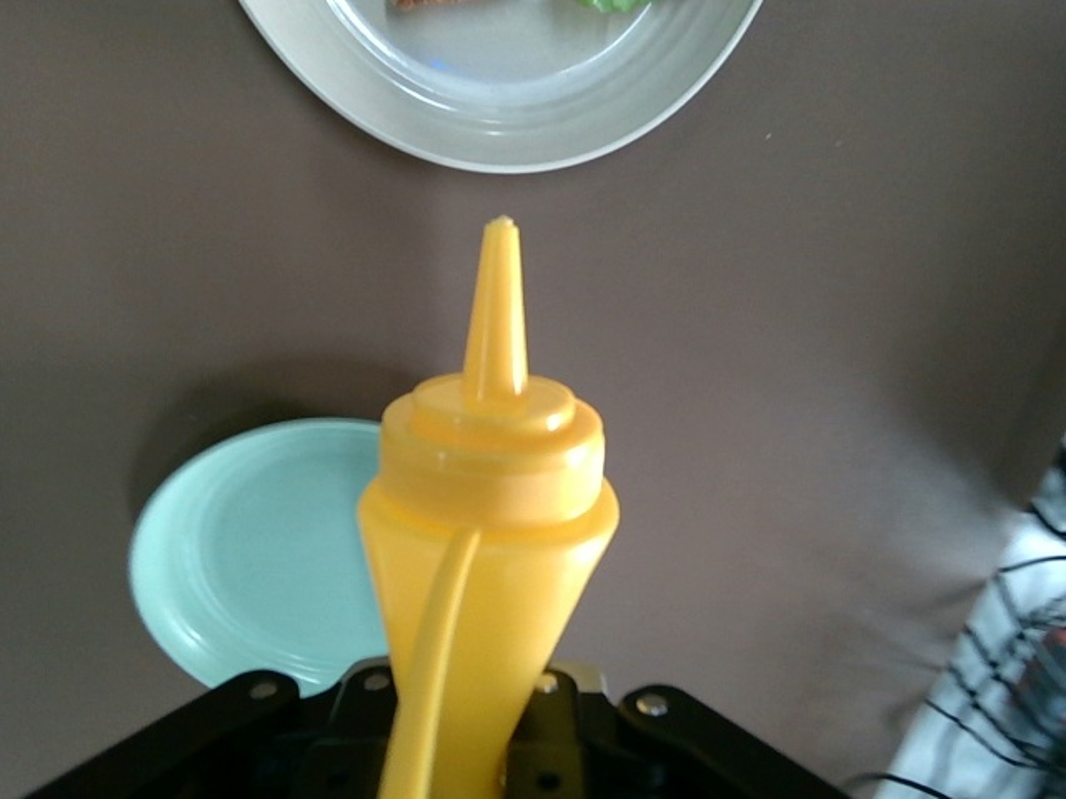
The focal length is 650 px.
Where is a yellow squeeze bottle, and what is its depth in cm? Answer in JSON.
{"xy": [490, 506], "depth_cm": 9.3}
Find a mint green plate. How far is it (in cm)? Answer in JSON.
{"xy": [250, 578], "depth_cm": 34.2}
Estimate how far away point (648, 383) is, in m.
0.325
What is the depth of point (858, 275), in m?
0.312
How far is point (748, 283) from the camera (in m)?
0.307
